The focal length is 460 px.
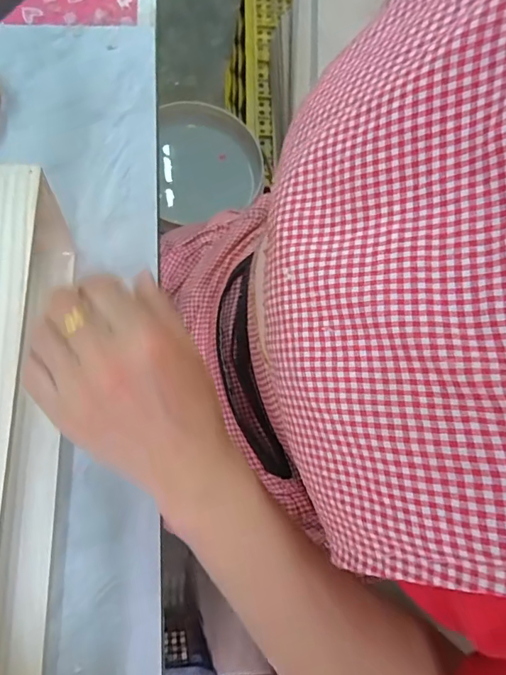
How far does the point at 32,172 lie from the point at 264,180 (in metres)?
0.66

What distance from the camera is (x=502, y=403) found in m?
0.15

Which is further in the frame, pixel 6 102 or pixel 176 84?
pixel 176 84

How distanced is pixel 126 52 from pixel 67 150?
13.3 cm

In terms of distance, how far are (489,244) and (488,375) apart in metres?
0.04

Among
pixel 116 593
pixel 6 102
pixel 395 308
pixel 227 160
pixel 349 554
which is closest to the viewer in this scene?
pixel 395 308

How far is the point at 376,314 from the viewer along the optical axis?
177mm

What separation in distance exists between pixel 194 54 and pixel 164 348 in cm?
134.7

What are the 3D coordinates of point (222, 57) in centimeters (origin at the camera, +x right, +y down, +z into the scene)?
(-10.1, -80.8, 129.6)

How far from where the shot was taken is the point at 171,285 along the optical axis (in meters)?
0.45

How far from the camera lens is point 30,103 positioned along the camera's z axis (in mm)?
414

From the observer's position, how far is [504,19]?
6.29 inches

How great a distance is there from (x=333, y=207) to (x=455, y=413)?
0.09m

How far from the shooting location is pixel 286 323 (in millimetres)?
201

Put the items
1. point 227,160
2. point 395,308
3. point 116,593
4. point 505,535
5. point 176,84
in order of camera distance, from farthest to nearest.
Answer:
1. point 176,84
2. point 227,160
3. point 116,593
4. point 395,308
5. point 505,535

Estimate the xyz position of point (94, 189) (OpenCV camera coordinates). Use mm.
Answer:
(-152, -141, 408)

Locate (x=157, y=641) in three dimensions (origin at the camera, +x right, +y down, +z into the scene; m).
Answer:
(-0.074, 0.221, 0.331)

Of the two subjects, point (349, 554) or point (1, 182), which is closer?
point (349, 554)

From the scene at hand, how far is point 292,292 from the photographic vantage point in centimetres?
20.0

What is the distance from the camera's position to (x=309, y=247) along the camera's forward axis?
0.20 metres

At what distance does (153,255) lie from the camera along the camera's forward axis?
15.81 inches

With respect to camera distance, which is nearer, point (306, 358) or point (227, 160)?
point (306, 358)

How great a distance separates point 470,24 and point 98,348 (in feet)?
0.64
